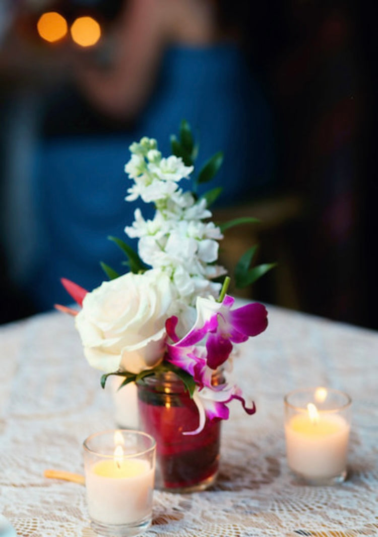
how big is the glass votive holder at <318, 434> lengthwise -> Approximately 7.8 cm.
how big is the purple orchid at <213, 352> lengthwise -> Approximately 10.2 cm.
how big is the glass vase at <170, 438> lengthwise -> Approximately 9.7 cm.
